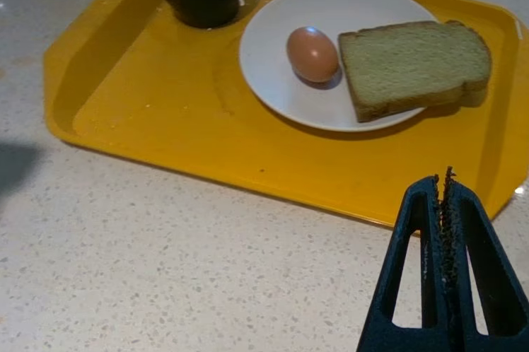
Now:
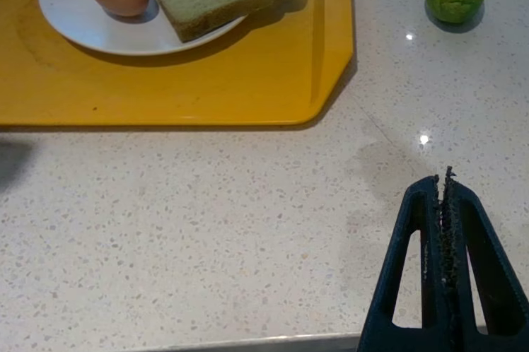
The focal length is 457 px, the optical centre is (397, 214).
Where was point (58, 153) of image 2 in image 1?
[219, 209]
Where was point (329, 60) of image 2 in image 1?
[501, 181]
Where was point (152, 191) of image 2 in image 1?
[296, 275]
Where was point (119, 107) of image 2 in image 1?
[283, 174]
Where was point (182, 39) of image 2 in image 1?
[359, 119]
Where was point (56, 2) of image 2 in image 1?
[254, 54]
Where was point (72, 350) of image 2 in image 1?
out of view
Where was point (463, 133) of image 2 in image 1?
out of view
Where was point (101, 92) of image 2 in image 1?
[271, 154]
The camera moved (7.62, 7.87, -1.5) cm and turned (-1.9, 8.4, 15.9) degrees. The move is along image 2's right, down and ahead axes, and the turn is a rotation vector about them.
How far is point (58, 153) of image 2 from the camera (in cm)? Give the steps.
Match in image 1: (219, 209)
Lens distortion: small
Corrected for the turn = (219, 209) rotated by (1.9, -8.4, -15.9) degrees = (141, 255)
Shift in y = 255 - 153 = 102 px
Pixels from centre = 255 - 214 = 41 px
Depth = (focal length * move down - pixels from centre * move ahead) / shift = (457 * 7.87 - 41 * (-1.5)) / 102 = (3596.59 - (-61.5)) / 102 = 3658.09 / 102 = 35.9 cm
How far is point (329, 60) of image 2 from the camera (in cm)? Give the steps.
Match in image 1: (501, 181)
Lens distortion: small
Corrected for the turn = (501, 181) rotated by (1.9, -8.4, -15.9) degrees = (419, 149)
Shift in x = 419 - 329 = 90 px
Pixels from centre = 419 - 397 = 22 px
Depth = (focal length * move right - pixels from centre * move ahead) / shift = (457 * 7.62 - 22 * (-1.5)) / 90 = (3482.34 - (-33)) / 90 = 3515.34 / 90 = 39.1 cm
